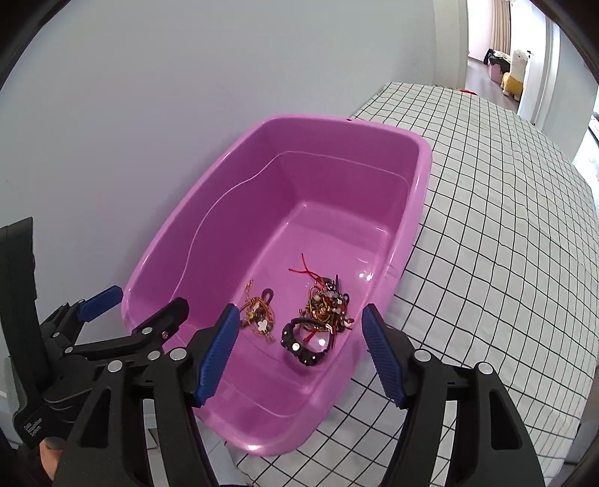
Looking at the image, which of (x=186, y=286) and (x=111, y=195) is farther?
(x=186, y=286)

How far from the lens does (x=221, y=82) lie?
246mm

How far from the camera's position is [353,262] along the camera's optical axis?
1.204 ft

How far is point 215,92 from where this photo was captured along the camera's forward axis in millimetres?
249

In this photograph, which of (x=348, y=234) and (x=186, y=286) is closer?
(x=186, y=286)

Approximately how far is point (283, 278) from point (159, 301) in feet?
0.66

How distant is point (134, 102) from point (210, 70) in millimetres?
114

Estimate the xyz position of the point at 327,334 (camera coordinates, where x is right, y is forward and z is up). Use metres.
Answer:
(0.040, 0.320, -0.115)

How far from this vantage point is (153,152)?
0.23 m

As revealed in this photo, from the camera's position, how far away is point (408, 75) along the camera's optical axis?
75.4 cm

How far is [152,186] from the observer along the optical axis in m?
0.25

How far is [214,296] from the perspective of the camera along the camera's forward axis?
1.125 ft

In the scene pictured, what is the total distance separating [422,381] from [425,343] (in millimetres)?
275

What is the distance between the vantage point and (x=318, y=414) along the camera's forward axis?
0.408ft

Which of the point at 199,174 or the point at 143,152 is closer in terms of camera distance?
the point at 143,152

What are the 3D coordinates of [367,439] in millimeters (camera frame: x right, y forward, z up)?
(95, 239, -260)

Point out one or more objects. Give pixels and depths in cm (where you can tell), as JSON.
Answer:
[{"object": "watch", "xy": [305, 342]}, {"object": "wall", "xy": [149, 112], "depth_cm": 19.3}, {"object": "bench", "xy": [505, 225]}, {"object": "tub", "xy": [419, 176], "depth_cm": 18.9}]

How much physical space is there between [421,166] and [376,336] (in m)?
0.18
